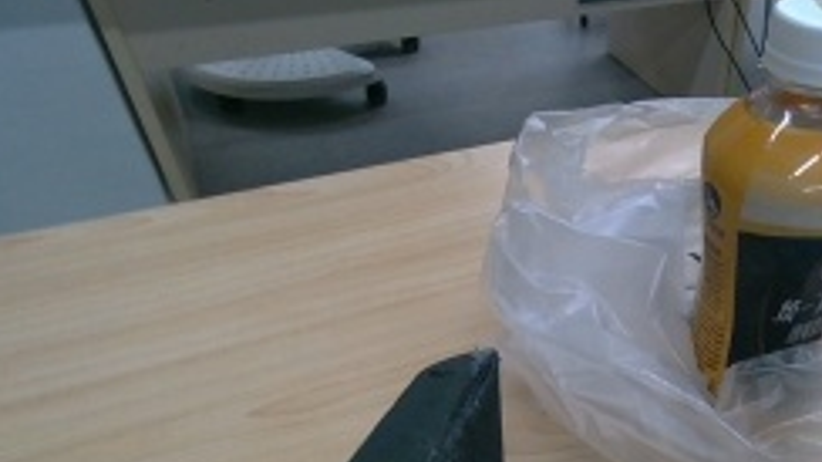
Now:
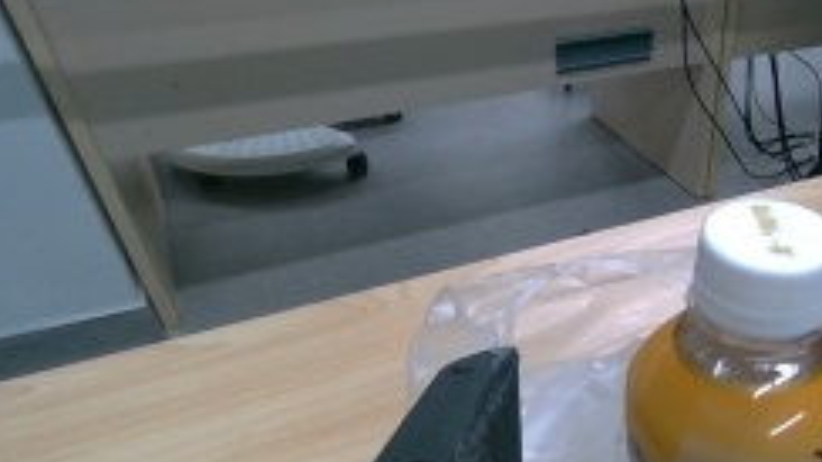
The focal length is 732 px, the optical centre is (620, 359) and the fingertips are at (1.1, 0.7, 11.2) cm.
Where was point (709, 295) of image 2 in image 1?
[776, 54]
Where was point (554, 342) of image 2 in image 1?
[617, 174]
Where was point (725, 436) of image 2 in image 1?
[785, 168]
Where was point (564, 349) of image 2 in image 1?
[627, 178]
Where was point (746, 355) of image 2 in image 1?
[802, 103]
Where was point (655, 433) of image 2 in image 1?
[726, 181]
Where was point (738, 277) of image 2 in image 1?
[800, 33]
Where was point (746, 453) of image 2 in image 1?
[800, 181]
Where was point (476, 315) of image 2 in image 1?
[559, 138]
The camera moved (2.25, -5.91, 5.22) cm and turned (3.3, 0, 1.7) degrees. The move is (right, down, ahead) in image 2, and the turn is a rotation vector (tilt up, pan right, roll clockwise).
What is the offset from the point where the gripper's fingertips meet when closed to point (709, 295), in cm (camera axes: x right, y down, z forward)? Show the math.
Same point in image 1: (776, 54)
Lens distortion: small
With the camera's turn undone = (776, 54) rotated by (-3.3, 0, -1.7) degrees = (764, 98)
Shift in y = 98 - 295 = -197 px
Pixels from centre = 98 - 359 = -261 px
Depth = (focal length * move down - pixels from centre * move ahead) / shift = (732 * (-5.91) - (-261) * 5.22) / (-197) = (-4326.12 - (-1362.42)) / (-197) = -2963.7 / (-197) = 15.0 cm
Right of the camera = (x - centre x) * depth / focal length = (709 - 620) * 15.0 / 732 = 1.8 cm
Down from the camera = (y - centre y) * depth / focal length = (295 - 359) * 15.0 / 732 = -1.3 cm
From the fingertips = (right, down, depth) - fingertips = (1.8, -1.3, 15.0) - (1.1, 0.7, 11.2) = (0.7, -2.0, 3.8) cm
Between the fingers? no
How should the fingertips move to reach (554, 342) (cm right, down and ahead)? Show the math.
Same point in image 1: (617, 174)
Lens distortion: small
With the camera's turn undone = (617, 174) rotated by (-3.3, 0, -1.7) degrees = (612, 218)
Shift in y = 218 - 342 = -124 px
Pixels from centre = 218 - 359 = -141 px
Depth = (focal length * move down - pixels from centre * move ahead) / shift = (732 * (-5.91) - (-141) * 5.22) / (-124) = (-4326.12 - (-736.02)) / (-124) = -3590.1 / (-124) = 29.0 cm
Right of the camera = (x - centre x) * depth / focal length = (554 - 620) * 29.0 / 732 = -2.6 cm
Down from the camera = (y - centre y) * depth / focal length = (342 - 359) * 29.0 / 732 = -0.7 cm
From the fingertips = (right, down, depth) - fingertips = (-2.6, -0.7, 29.0) - (1.1, 0.7, 11.2) = (-3.7, -1.4, 17.8) cm
Between the fingers? no
